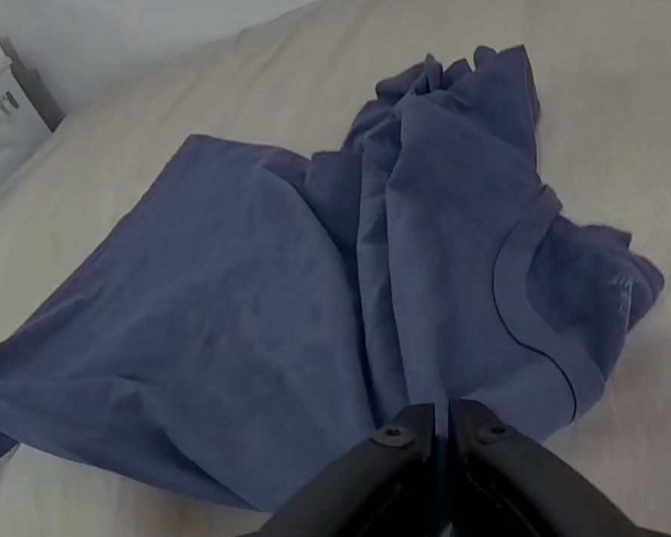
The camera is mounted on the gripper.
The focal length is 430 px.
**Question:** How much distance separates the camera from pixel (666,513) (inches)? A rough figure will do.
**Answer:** 5 in

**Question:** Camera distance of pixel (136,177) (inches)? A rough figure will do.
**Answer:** 23 in

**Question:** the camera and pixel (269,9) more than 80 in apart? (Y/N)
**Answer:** N

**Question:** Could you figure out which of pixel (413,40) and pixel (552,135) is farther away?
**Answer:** Pixel (413,40)

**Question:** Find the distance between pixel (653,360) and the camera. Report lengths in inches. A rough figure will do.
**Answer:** 7 in

